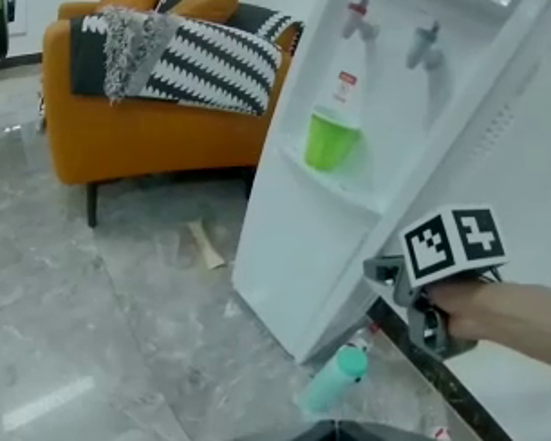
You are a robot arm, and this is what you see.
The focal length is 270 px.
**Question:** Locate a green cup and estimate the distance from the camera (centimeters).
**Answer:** (333, 141), 37.9 cm

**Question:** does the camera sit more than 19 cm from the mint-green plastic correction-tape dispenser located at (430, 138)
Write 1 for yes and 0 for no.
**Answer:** I can't answer that: there isn't a mint-green plastic correction-tape dispenser in the photo.

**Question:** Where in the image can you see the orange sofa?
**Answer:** (154, 114)

